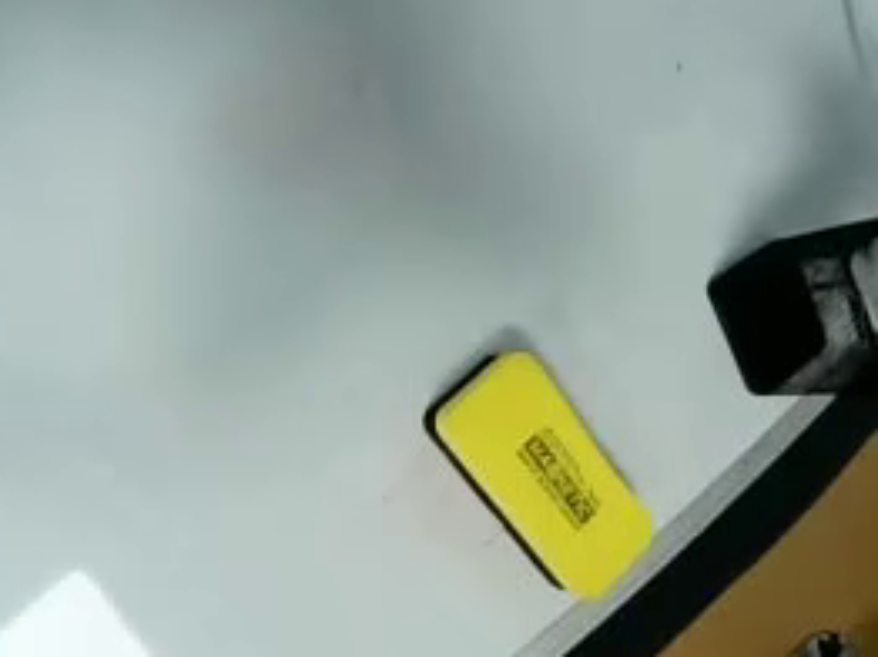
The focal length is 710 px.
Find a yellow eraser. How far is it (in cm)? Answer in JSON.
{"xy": [507, 427], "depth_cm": 28.5}
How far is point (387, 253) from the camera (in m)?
0.287
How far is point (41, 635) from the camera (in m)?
0.227
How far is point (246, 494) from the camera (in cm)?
26.5
